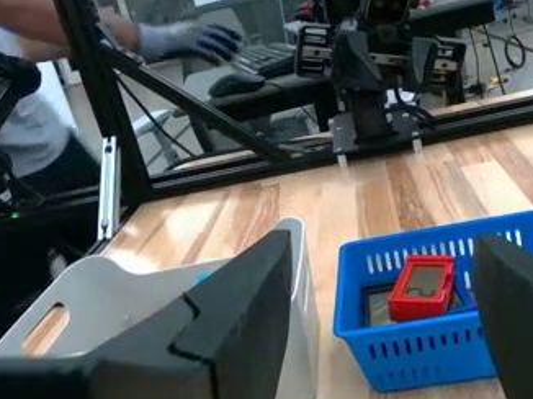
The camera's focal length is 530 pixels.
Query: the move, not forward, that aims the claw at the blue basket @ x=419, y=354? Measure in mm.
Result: right: 40, down: 160
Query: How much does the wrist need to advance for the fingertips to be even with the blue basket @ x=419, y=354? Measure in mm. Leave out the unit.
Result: 158
